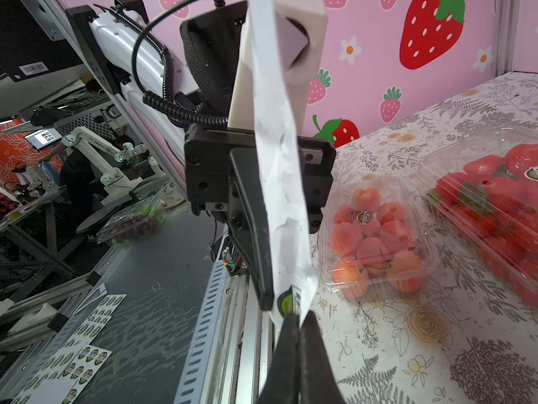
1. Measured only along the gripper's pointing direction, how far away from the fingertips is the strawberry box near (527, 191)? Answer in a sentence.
Only counting the approach direction, the strawberry box near (527, 191) is forward of the fingertip plane by 6.2 inches.
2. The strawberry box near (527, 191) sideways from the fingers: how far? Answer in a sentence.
The side offset from the fingertips to the strawberry box near (527, 191) works out to 9.6 inches right.
